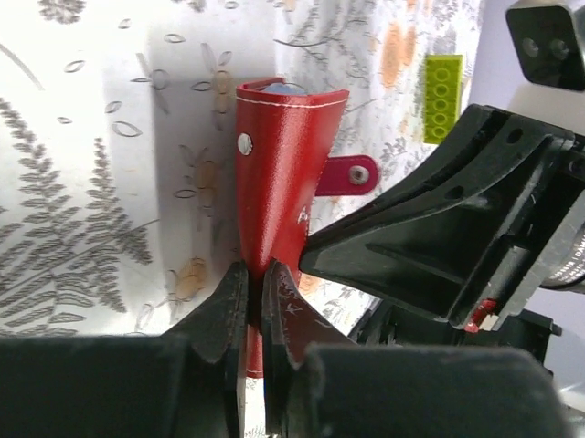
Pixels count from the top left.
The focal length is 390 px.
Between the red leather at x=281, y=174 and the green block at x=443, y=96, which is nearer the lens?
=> red leather
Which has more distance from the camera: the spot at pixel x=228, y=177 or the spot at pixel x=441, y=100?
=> spot at pixel x=441, y=100
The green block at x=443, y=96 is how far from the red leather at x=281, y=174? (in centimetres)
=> 32.9
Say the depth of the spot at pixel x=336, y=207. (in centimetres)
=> 27.7
